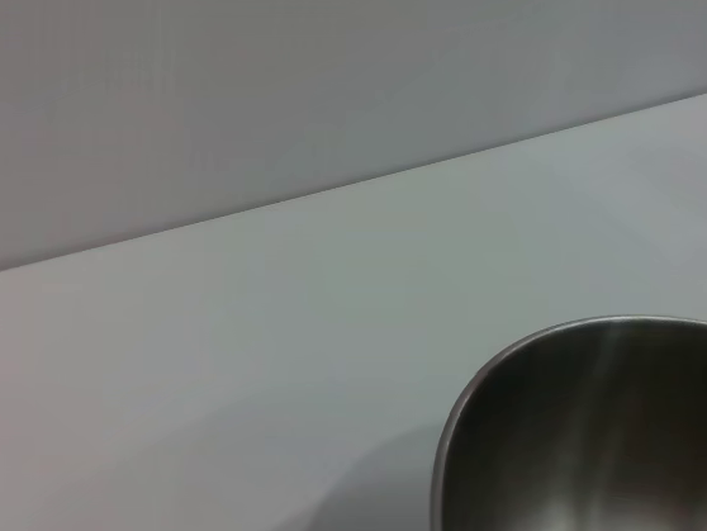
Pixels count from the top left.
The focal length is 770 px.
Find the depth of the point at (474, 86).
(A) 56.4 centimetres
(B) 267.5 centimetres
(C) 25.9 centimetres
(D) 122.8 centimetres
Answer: (A)
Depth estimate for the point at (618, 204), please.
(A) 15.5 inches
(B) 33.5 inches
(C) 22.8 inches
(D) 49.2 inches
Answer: (C)
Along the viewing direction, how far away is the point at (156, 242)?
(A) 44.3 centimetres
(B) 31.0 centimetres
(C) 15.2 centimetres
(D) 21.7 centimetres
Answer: (A)
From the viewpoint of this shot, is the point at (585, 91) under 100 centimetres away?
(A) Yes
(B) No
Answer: (A)
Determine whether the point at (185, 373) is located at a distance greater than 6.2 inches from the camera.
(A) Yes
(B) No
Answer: (A)
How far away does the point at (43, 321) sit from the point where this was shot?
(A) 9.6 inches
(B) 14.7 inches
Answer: (B)
